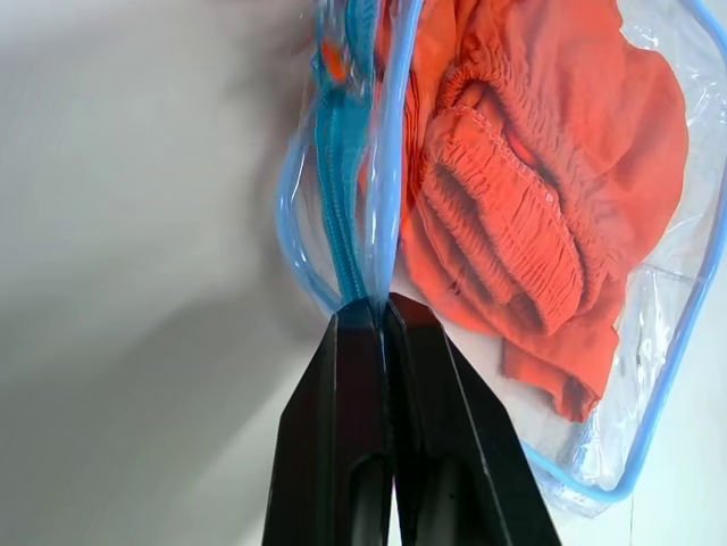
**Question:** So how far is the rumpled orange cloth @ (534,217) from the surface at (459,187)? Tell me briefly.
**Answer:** Looks like 0.031 meters.

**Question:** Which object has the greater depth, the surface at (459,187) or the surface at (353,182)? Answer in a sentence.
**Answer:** The surface at (459,187) is deeper.

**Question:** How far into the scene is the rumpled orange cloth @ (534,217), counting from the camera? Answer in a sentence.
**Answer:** Its depth is about 0.142 meters.

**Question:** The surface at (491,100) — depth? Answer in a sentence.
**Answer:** I'd say 0.133 meters.

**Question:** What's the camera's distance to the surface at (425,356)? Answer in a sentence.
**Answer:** The surface at (425,356) sits about 0.071 meters away.

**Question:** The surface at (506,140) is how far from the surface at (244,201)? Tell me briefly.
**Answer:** Just about 0.083 meters.

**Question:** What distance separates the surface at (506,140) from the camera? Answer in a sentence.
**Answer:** The depth is 0.138 meters.

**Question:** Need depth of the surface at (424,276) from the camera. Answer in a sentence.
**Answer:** The surface at (424,276) sits about 0.141 meters away.

